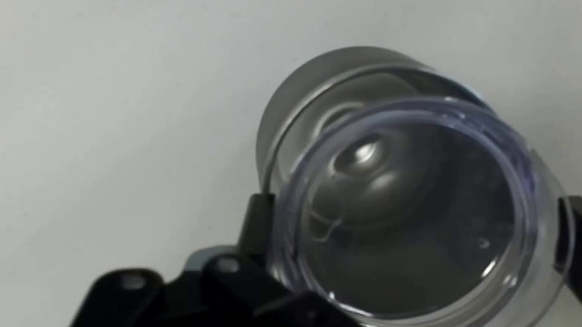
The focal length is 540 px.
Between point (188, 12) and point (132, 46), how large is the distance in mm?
32

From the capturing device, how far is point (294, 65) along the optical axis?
0.852ft

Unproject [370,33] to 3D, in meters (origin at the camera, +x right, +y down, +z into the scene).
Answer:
(0.038, -0.062, 0.256)

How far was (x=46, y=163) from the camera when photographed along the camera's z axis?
270 millimetres

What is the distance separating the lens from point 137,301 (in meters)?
0.10

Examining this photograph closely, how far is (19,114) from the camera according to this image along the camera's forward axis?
26.5cm

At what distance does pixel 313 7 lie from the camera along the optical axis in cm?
25.4

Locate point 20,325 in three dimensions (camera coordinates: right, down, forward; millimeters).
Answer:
(-141, 84, 288)

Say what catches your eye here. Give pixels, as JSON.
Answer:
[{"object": "lid", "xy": [417, 227]}]

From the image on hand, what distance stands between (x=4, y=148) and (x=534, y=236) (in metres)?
0.24

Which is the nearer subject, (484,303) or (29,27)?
(484,303)

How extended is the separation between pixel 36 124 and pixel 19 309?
0.322 ft

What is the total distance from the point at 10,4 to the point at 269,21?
12.0 cm

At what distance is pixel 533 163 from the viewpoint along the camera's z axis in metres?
0.15

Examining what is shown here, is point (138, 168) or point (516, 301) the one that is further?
point (138, 168)

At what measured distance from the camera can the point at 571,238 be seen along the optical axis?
5.20 inches

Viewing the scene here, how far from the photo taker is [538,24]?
256 millimetres
